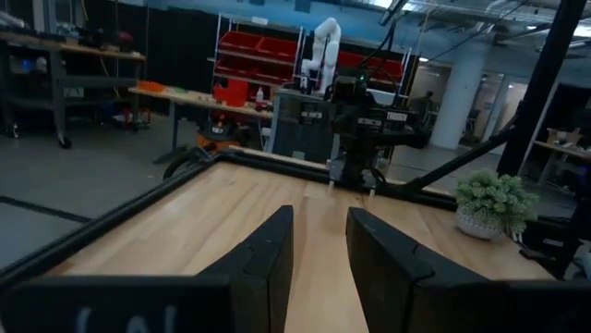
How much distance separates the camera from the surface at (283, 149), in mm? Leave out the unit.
2028
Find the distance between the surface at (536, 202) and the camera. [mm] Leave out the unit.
581
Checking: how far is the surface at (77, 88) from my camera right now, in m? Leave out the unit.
3.290
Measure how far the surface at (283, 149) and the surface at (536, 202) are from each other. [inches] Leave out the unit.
61.7
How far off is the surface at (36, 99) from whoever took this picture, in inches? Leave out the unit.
126.7
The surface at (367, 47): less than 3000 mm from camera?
Nope.
